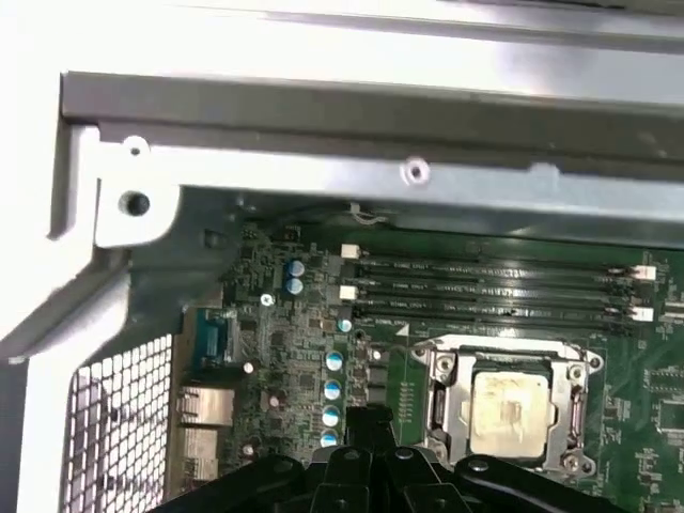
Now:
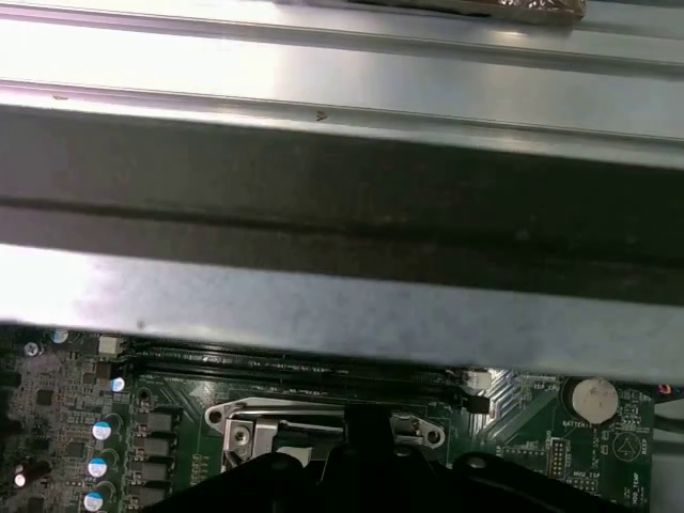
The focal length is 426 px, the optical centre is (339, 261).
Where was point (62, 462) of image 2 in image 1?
[295, 390]
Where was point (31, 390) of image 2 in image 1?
[266, 333]
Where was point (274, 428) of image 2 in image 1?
[472, 357]
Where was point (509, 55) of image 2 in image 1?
[641, 42]
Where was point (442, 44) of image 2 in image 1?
[583, 34]
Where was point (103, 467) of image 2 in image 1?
[336, 392]
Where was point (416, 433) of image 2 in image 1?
[583, 359]
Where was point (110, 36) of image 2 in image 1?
[295, 32]
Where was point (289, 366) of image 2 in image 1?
[478, 308]
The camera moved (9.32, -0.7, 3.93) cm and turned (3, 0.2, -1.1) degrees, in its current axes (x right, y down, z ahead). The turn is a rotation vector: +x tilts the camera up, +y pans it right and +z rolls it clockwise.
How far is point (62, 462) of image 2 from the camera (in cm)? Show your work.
Match in image 1: (295, 390)
Lens distortion: small
Corrected for the turn = (295, 390) rotated by (-3, -0.2, 1.1) degrees = (290, 414)
Parallax in x = 290 − 62 = 228 px
Pixels from centre = 290 − 339 = -49 px
Depth = (focal length × move right − pixels from centre × move ahead) / parallax = (426 × 9.32 − (-49) × 3.93) / 228 = (3970.32 − (-192.57)) / 228 = 4162.89 / 228 = 18.3 cm
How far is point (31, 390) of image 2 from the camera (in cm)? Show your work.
Match in image 1: (266, 333)
Lens distortion: small
Corrected for the turn = (266, 333) rotated by (-3, -0.2, 1.1) degrees = (262, 355)
Parallax in x = 262 − 31 = 231 px
Pixels from centre = 262 − 339 = -77 px
Depth = (focal length × move right − pixels from centre × move ahead) / parallax = (426 × 9.32 − (-77) × 3.93) / 231 = (3970.32 − (-302.61)) / 231 = 4272.93 / 231 = 18.5 cm
